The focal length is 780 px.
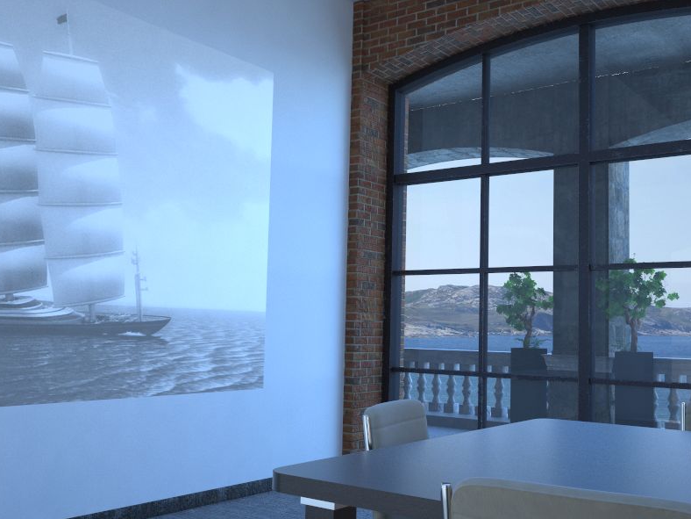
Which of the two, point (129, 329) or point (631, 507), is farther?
point (129, 329)

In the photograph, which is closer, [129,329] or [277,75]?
[129,329]

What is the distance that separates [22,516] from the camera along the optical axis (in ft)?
14.0

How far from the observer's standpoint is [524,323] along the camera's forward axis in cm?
599

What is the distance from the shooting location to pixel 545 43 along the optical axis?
6083 mm

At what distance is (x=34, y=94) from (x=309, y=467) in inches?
124

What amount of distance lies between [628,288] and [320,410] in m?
2.54

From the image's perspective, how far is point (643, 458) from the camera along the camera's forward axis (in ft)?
7.88

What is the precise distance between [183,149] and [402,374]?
108 inches

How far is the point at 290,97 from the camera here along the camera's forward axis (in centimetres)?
606

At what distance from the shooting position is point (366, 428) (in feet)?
8.92

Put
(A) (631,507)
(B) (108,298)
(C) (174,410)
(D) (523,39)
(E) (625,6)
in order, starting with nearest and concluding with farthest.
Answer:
(A) (631,507) < (B) (108,298) < (C) (174,410) < (E) (625,6) < (D) (523,39)

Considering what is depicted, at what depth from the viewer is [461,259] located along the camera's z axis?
639 centimetres

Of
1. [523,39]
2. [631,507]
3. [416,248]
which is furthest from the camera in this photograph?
[416,248]

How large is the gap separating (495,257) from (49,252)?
11.0 ft

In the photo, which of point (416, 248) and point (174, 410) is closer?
point (174, 410)

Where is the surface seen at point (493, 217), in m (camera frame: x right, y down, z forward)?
(1.20, -0.34, 6.24)

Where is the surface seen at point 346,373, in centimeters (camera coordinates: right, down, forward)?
(1, 94, 643)

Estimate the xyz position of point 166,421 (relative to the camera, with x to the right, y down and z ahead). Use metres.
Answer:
(-1.14, 1.03, 5.02)

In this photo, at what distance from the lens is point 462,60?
254 inches

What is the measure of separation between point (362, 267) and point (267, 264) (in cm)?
102

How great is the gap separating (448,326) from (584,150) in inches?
70.4

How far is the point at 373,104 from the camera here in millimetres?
6736
